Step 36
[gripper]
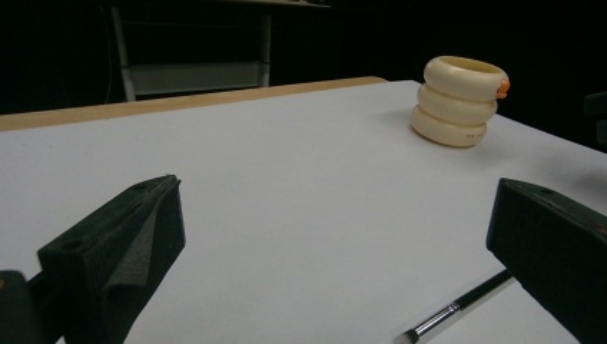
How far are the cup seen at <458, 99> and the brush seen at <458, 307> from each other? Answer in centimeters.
26.6 centimeters.
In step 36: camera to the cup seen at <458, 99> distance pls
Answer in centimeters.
38.3 centimeters.
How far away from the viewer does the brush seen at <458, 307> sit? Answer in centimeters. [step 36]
20.8 centimeters.
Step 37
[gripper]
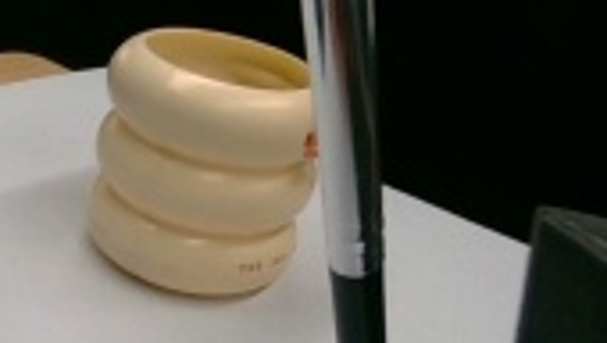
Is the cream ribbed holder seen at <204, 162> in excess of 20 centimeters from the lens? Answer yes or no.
Yes.
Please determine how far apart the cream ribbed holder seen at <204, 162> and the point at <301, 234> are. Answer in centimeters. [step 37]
13.1 centimeters.
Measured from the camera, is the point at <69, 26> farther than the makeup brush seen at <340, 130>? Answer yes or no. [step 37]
Yes.
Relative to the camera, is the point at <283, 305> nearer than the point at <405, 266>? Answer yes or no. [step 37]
Yes.
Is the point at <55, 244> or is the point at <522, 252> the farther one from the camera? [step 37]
The point at <522, 252>.
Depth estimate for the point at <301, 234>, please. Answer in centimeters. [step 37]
43.5 centimeters.
